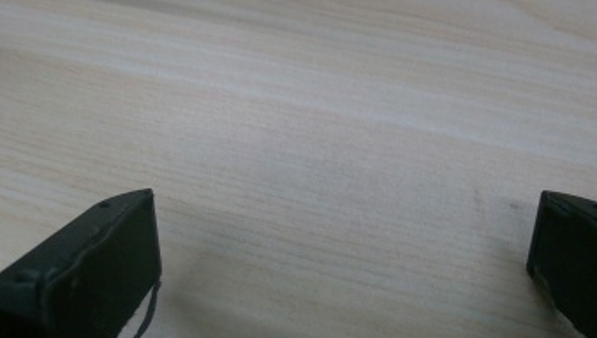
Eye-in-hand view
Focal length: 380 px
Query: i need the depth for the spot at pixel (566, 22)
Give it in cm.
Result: That's 13.2 cm.
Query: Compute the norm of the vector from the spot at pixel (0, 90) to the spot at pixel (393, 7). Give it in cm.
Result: That's roughly 14.6 cm.
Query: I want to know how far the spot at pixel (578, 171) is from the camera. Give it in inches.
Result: It's about 4.2 in away.
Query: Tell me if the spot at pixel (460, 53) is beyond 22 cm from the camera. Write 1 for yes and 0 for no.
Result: 0
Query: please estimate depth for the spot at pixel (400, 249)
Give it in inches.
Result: Approximately 4.0 in.
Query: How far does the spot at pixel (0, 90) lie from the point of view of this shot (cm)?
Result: I'd estimate 14.0 cm.
